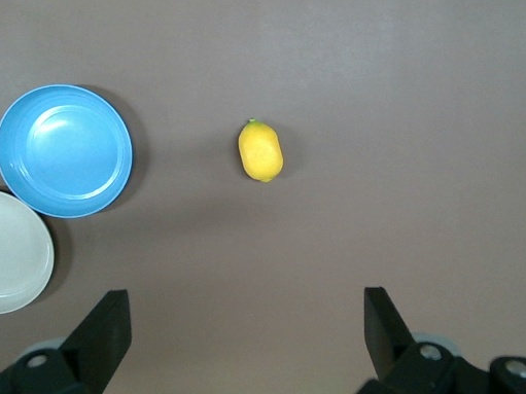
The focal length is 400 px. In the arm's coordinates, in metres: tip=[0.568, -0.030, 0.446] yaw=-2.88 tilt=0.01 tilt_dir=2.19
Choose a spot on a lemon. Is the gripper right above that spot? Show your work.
Lemon: pixel (260, 151)
Where the gripper would land: (262, 155)
Error right in the picture: about -0.002 m
Error up in the picture: about 0.006 m
Picture right, in the arm's axes = (cos(yaw), sin(yaw)) = (cos(-2.88), sin(-2.88)) = (-0.966, -0.259)
Picture up, in the arm's axes = (-sin(yaw), cos(yaw)) = (0.259, -0.966)
Move = error right * picture right + error up * picture up = -0.002 * (-0.966, -0.259) + 0.006 * (0.259, -0.966) = (0.003, -0.005) m
Target = tip + move = (0.568, -0.030) + (0.003, -0.005) = (0.571, -0.035) m
Distance to move = sqrt(0.003^2 + (-0.005)^2) = 0.006 m
Lined up (within 0.02 m)? 0.006 < 0.02, so yes
